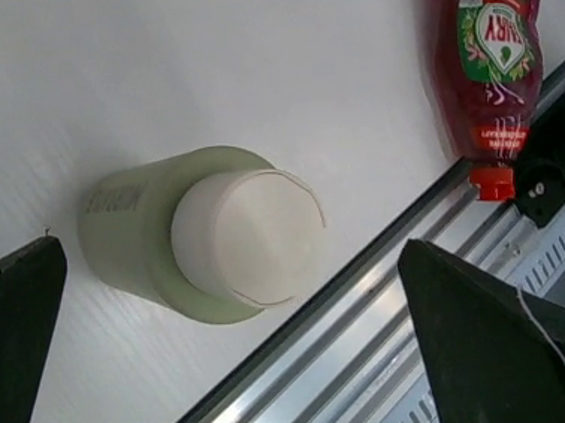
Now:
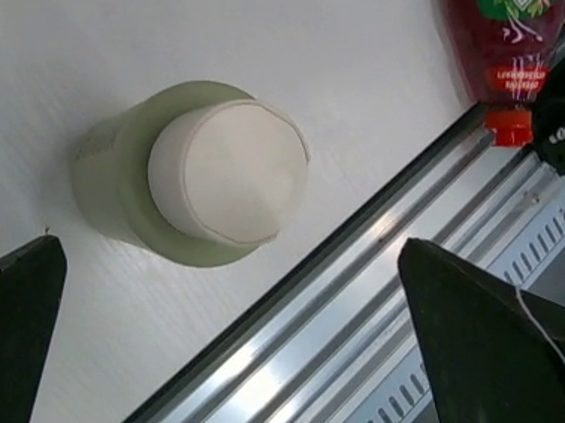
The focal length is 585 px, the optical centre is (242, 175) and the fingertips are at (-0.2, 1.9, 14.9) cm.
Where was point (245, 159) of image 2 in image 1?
[269, 225]
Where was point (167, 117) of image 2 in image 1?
[191, 181]
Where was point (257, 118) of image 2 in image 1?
[281, 188]
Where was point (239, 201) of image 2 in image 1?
[263, 265]
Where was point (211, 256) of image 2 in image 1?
[224, 313]
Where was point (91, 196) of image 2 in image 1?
[101, 249]
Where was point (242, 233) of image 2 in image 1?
[264, 295]
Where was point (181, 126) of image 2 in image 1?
[208, 192]
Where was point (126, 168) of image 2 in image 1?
[150, 228]
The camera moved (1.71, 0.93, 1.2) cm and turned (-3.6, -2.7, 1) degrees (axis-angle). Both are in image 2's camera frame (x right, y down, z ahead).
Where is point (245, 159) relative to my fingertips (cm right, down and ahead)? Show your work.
In image 1: (269, 225)
Lens distortion: small
With the camera's turn undone = (269, 225) rotated by (3.6, 2.7, -1) degrees = (297, 188)
Disparity in x = 297 - 245 = 52 px
Pixels from centre = 297 - 242 = 55 px
Depth = (focal length * move right - pixels from centre * move ahead) / disparity = (585 * 1.71 - 55 * 1.2) / 52 = (1000.35 - 66) / 52 = 934.35 / 52 = 18.0 cm
Right of the camera = (x - centre x) * depth / focal length = (245 - 242) * 18.0 / 585 = 0.1 cm
Down from the camera = (y - centre y) * depth / focal length = (159 - 175) * 18.0 / 585 = -0.5 cm
Offset = (right, down, depth) - fingertips = (0.1, -0.5, 18.0) - (-0.2, 1.9, 14.9) = (0.3, -2.4, 3.1) cm
Between the fingers? no
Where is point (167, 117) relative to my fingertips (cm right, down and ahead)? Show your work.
In image 1: (191, 181)
Lens distortion: small
With the camera's turn undone = (191, 181) rotated by (3.6, 2.7, -1) degrees = (218, 145)
Disparity in x = 218 - 167 = 51 px
Pixels from centre = 218 - 242 = -24 px
Depth = (focal length * move right - pixels from centre * move ahead) / disparity = (585 * 1.71 - (-24) * 1.2) / 51 = (1000.35 - (-28.8)) / 51 = 1029.15 / 51 = 20.2 cm
Right of the camera = (x - centre x) * depth / focal length = (167 - 242) * 20.2 / 585 = -2.6 cm
Down from the camera = (y - centre y) * depth / focal length = (117 - 175) * 20.2 / 585 = -2.0 cm
Offset = (right, down, depth) - fingertips = (-2.6, -2.0, 20.2) - (-0.2, 1.9, 14.9) = (-2.4, -3.9, 5.3) cm
Between the fingers? no
